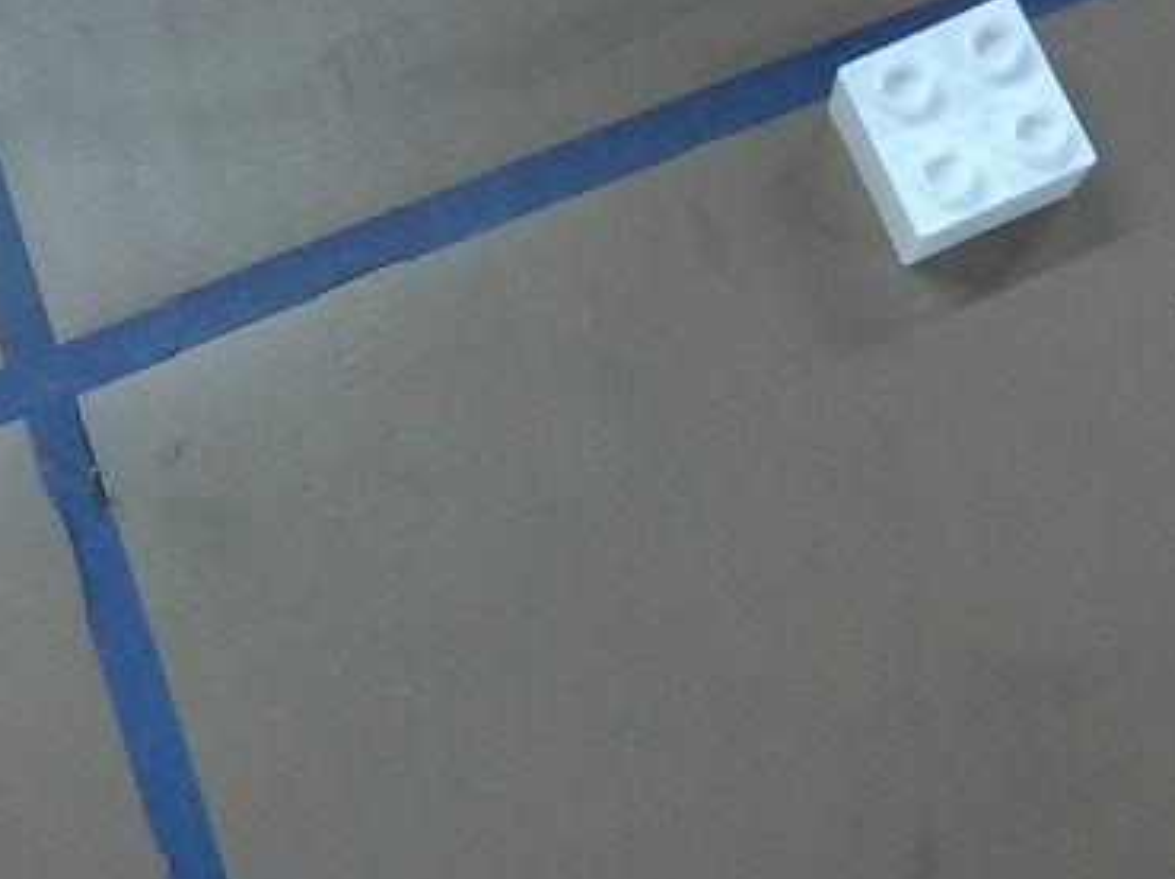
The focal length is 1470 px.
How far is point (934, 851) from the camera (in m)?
0.240
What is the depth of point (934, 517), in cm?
25.0
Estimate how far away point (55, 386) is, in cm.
26.3
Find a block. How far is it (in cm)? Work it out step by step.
Location: (960, 122)
Endpoints: (860, 172), (1058, 85)
Size in the image = √((1058 - 860)² + (172 - 85)²) = 216 px
Actual size ≈ 3.5 cm
Depth = focal length × actual size / size in the image = 1470 × 3.5 / 216 = 23.8 cm
